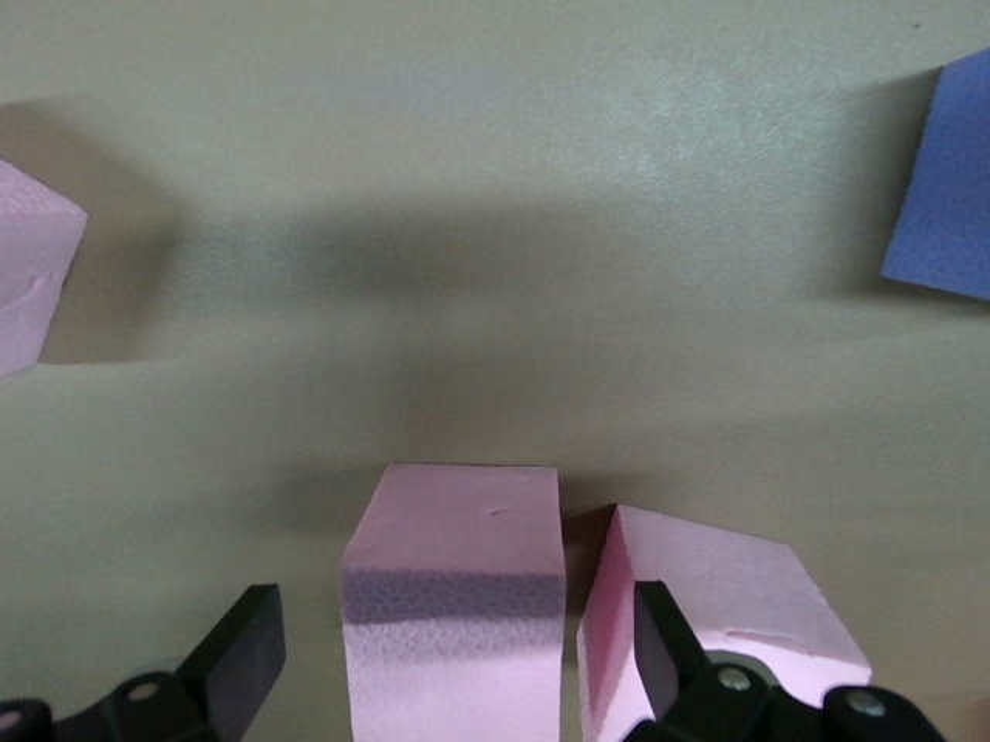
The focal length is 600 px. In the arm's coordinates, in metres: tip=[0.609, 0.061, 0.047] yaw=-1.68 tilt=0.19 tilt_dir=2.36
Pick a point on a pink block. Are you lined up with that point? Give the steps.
Pink block: pixel (452, 568)
Where the gripper would land: (458, 590)
Offset right in the picture ~ 0.001 m
Offset up in the picture ~ 0.012 m
Picture right, in the arm's axes = (cos(yaw), sin(yaw)) = (cos(-1.68), sin(-1.68)) = (-0.109, -0.994)
Picture up, in the arm's axes = (-sin(yaw), cos(yaw)) = (0.994, -0.109)
Move = offset right * picture right + offset up * picture up = 0.001 * (-0.109, -0.994) + 0.012 * (0.994, -0.109) = (0.012, -0.002) m
New position = tip + move = (0.609, 0.061) + (0.012, -0.002) = (0.621, 0.059) m
Length of the move = sqrt(0.012**2 + (-0.002)**2) = 0.012 m
Lined up (within 0.02 m)? 0.012 < 0.02, so yes
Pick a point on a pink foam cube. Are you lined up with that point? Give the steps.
Pink foam cube: pixel (42, 224)
Where the gripper would land: (458, 590)
Offset right in the picture ~ -0.133 m
Offset up in the picture ~ 0.099 m
Picture right, in the arm's axes = (cos(yaw), sin(yaw)) = (cos(-1.68), sin(-1.68)) = (-0.109, -0.994)
Picture up, in the arm's axes = (-sin(yaw), cos(yaw)) = (0.994, -0.109)
Move = offset right * picture right + offset up * picture up = -0.133 * (-0.109, -0.994) + 0.099 * (0.994, -0.109) = (0.113, 0.121) m
New position = tip + move = (0.609, 0.061) + (0.113, 0.121) = (0.722, 0.182) m
Length of the move = sqrt(0.113**2 + 0.121**2) = 0.166 m
Lined up (within 0.02 m)? 0.166 >= 0.02, so no
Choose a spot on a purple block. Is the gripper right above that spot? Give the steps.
Purple block: pixel (939, 248)
Where the gripper would land: (458, 590)
Offset right in the picture ~ 0.125 m
Offset up in the picture ~ 0.090 m
Picture right, in the arm's axes = (cos(yaw), sin(yaw)) = (cos(-1.68), sin(-1.68)) = (-0.109, -0.994)
Picture up, in the arm's axes = (-sin(yaw), cos(yaw)) = (0.994, -0.109)
Move = offset right * picture right + offset up * picture up = 0.125 * (-0.109, -0.994) + 0.090 * (0.994, -0.109) = (0.076, -0.134) m
New position = tip + move = (0.609, 0.061) + (0.076, -0.134) = (0.685, -0.073) m
Length of the move = sqrt(0.076**2 + (-0.134)**2) = 0.154 m
Lined up (within 0.02 m)? 0.154 >= 0.02, so no
